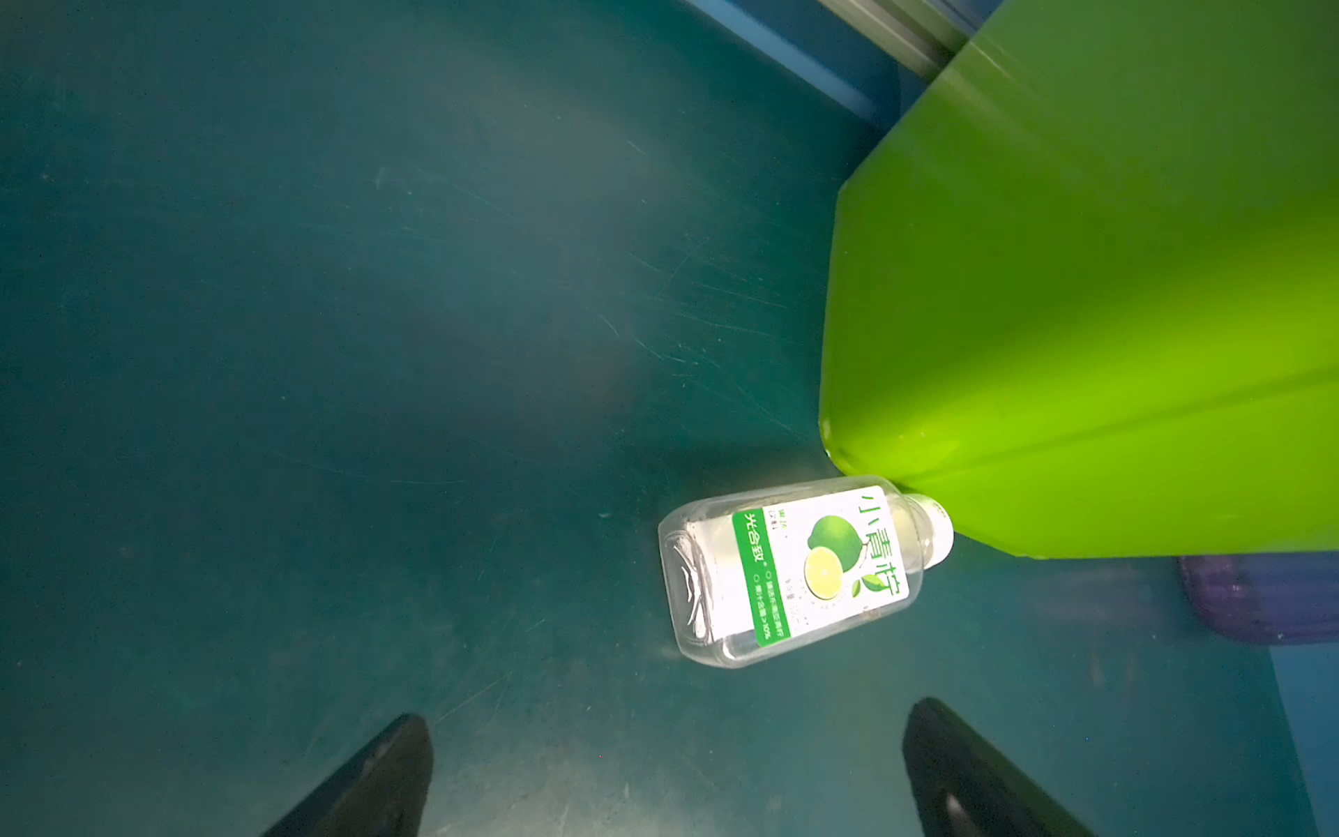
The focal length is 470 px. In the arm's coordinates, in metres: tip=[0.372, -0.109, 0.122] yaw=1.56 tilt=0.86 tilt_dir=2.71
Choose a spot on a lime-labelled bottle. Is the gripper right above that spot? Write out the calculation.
Lime-labelled bottle: at (789, 573)
Spot straight below the gripper: (543, 666)
Offset right in the image ≈ 0.093 m
Offset up in the image ≈ 0.032 m
Image right, in the arm's axes = (cos(yaw), sin(yaw)) = (cos(1.56), sin(1.56)) = (0.011, 1.000)
Image up, in the arm's axes = (-sin(yaw), cos(yaw)) = (-1.000, 0.011)
Move = offset right * image right + offset up * image up = 0.093 * (0.011, 1.000) + 0.032 * (-1.000, 0.011) = (-0.031, 0.093) m
Goal = tip + move = (0.372, -0.109) + (-0.031, 0.093) = (0.341, -0.016) m
Distance to move = sqrt((-0.031)^2 + 0.093^2) = 0.098 m
Lined up (within 0.02 m)? 0.098 >= 0.02, so no
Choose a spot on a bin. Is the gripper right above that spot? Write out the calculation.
Bin: at (1086, 291)
Spot straight below the gripper: (543, 666)
Offset right in the image ≈ 0.151 m
Offset up in the image ≈ 0.118 m
Image right, in the arm's axes = (cos(yaw), sin(yaw)) = (cos(1.56), sin(1.56)) = (0.011, 1.000)
Image up, in the arm's axes = (-sin(yaw), cos(yaw)) = (-1.000, 0.011)
Move = offset right * image right + offset up * image up = 0.151 * (0.011, 1.000) + 0.118 * (-1.000, 0.011) = (-0.116, 0.152) m
Goal = tip + move = (0.372, -0.109) + (-0.116, 0.152) = (0.256, 0.043) m
Distance to move = sqrt((-0.116)^2 + 0.152^2) = 0.191 m
Lined up (within 0.02 m)? 0.191 >= 0.02, so no
